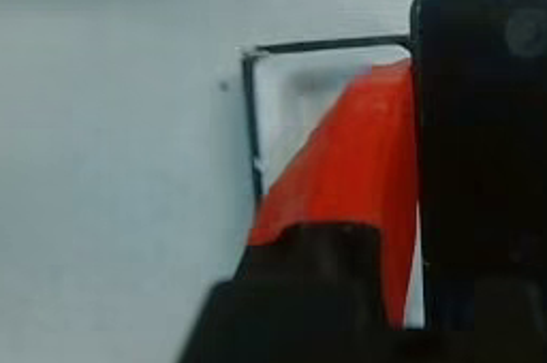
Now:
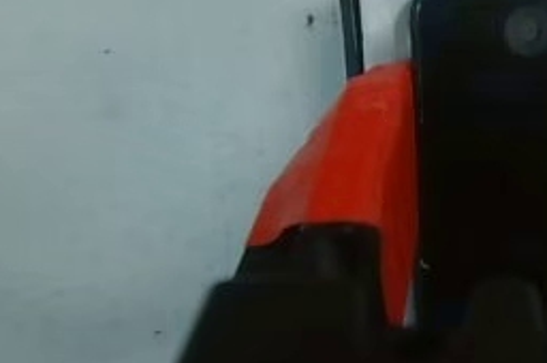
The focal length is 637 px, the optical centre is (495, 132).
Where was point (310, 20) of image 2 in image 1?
[224, 85]
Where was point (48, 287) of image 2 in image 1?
[11, 294]
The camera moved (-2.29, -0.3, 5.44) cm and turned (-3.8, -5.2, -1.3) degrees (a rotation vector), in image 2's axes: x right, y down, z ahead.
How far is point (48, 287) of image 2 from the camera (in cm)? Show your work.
Same point in image 1: (11, 294)
Lens distortion: small
Corrected for the turn = (11, 294) rotated by (3.8, 5.2, 1.3) degrees = (99, 232)
Shift in y = 232 - 287 = -55 px
Pixels from centre = 232 - 132 = 100 px
Depth = (focal length * move down - pixels from centre * move ahead) / shift = (637 * (-0.3) - 100 * 5.44) / (-55) = (-191.1 - 544) / (-55) = -735.1 / (-55) = 13.4 cm
